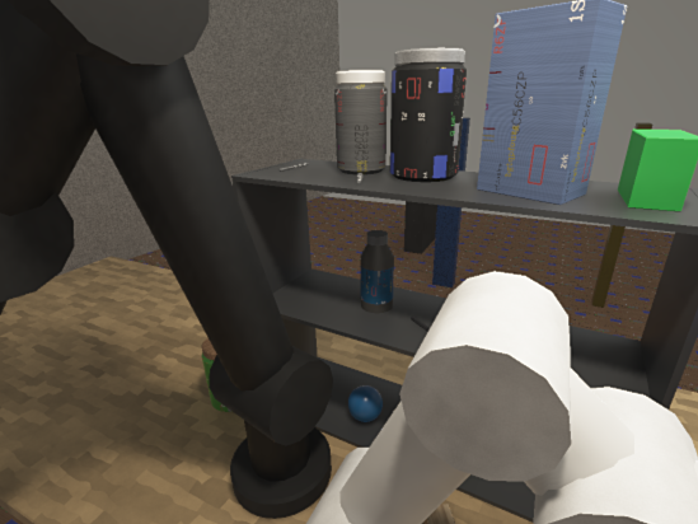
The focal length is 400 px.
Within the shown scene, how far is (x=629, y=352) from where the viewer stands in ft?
1.595

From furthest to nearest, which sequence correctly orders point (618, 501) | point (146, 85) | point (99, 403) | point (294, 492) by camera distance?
point (99, 403) → point (294, 492) → point (146, 85) → point (618, 501)

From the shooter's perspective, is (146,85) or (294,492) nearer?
(146,85)

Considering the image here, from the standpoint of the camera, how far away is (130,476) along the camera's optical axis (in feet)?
1.914

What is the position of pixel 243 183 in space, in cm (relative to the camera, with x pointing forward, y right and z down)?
(55.8, -14.5, -10.7)

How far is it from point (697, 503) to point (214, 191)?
1.218 feet

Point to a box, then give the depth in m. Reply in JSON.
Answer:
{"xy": [659, 168], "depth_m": 0.347}

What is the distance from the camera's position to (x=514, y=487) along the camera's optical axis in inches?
21.21

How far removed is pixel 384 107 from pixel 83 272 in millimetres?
1168

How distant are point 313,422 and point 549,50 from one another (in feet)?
1.554

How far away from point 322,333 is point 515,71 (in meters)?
0.670

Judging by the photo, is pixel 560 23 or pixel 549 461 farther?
pixel 560 23

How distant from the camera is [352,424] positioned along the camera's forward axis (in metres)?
0.652

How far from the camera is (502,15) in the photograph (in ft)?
1.228

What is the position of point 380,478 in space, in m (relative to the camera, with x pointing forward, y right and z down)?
(0.302, 0.024, 0.165)

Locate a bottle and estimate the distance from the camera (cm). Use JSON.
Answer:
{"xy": [376, 274], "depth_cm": 56.5}

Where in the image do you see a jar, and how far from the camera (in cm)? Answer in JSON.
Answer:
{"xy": [360, 121], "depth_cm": 50.4}

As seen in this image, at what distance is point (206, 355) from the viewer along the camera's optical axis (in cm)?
65.3

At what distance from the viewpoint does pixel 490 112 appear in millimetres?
409

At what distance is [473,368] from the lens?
209 mm
